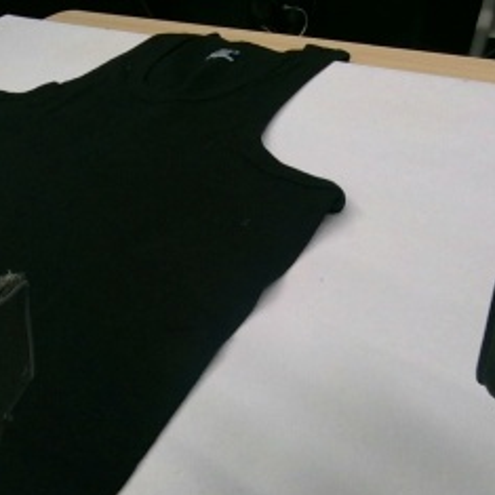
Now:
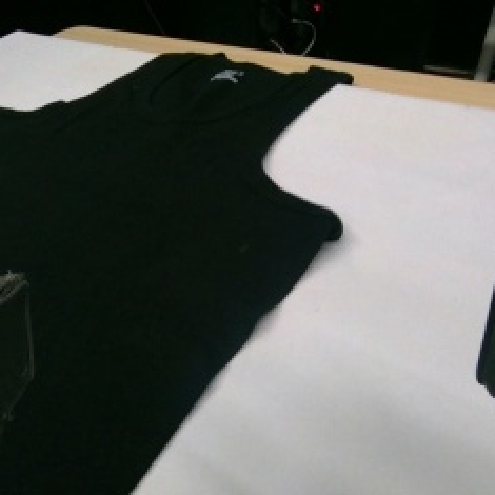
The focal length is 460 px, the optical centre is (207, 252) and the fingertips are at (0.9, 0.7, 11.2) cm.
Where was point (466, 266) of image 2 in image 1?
[468, 239]
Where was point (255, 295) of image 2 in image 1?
[259, 268]
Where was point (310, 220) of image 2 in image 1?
[312, 193]
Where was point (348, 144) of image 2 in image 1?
[347, 118]
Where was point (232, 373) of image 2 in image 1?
[235, 348]
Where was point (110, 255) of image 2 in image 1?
[109, 232]
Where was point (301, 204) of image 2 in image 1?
[303, 177]
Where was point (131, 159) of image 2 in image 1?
[127, 137]
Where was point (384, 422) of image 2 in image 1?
[382, 412]
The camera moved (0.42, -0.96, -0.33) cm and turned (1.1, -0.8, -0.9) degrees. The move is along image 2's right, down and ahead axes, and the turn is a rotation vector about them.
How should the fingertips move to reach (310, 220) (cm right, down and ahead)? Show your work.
In image 1: (312, 193)
Lens distortion: small
Corrected for the turn = (312, 193) rotated by (-1.1, 0.8, 0.9) degrees = (319, 203)
Parallax in y = 203 - 220 = -17 px
Pixels from centre = 203 - 252 = -49 px
Depth = (focal length × move down - pixels from centre × move ahead) / parallax = (460 × (-0.96) - (-49) × (-0.33)) / (-17) = (-441.6 - 16.17) / (-17) = -457.77 / (-17) = 26.9 cm
Right of the camera = (x - centre x) × depth / focal length = (310 - 207) × 26.9 / 460 = 6.0 cm
Down from the camera = (y - centre y) × depth / focal length = (220 - 252) × 26.9 / 460 = -1.9 cm
From the fingertips = (right, down, depth) - fingertips = (6.0, -1.9, 26.9) - (0.9, 0.7, 11.2) = (5.1, -2.6, 15.7) cm
Between the fingers? no
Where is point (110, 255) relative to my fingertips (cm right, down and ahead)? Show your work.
In image 1: (109, 232)
Lens distortion: small
Corrected for the turn = (109, 232) rotated by (-1.1, 0.8, 0.9) degrees = (116, 239)
Parallax in y = 239 - 255 = -16 px
Pixels from centre = 239 - 252 = -13 px
Depth = (focal length × move down - pixels from centre × move ahead) / parallax = (460 × (-0.96) - (-13) × (-0.33)) / (-16) = (-441.6 - 4.29) / (-16) = -445.89 / (-16) = 27.9 cm
Right of the camera = (x - centre x) × depth / focal length = (110 - 207) × 27.9 / 460 = -5.9 cm
Down from the camera = (y - centre y) × depth / focal length = (255 - 252) × 27.9 / 460 = 0.2 cm
From the fingertips = (right, down, depth) - fingertips = (-5.9, 0.2, 27.9) - (0.9, 0.7, 11.2) = (-6.8, -0.5, 16.7) cm
Between the fingers? no
